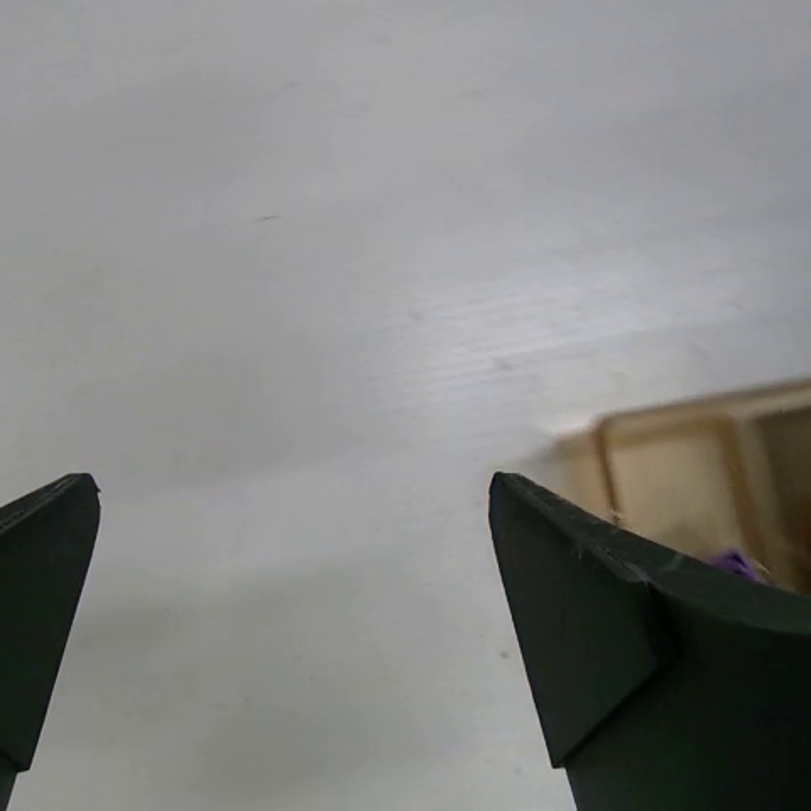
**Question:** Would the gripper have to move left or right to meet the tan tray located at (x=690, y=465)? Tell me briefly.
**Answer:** Going by the photo, right.

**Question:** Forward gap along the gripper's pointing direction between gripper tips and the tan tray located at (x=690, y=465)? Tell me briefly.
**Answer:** Still 7.2cm.

